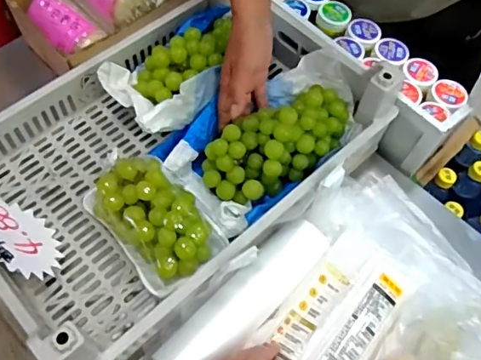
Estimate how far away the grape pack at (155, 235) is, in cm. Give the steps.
Edge pixels: (111, 162), (195, 272)
Real size ~ 18.1 cm
Apparent size = sqrt((195 - 111)**2 + (272 - 162)**2) = 138 px
Focal length ~ 490 px
Depth = focal length * real size / apparent size = 490 * 18.1 / 138 = 64.3 cm
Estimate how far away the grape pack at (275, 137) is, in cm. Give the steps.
Edge pixels: (204, 183), (348, 110)
Real size ~ 22.4 cm
Apparent size = sqrt((348 - 204)**2 + (183 - 110)**2) = 161 px
Depth = focal length * real size / apparent size = 490 * 22.4 / 161 = 68.2 cm
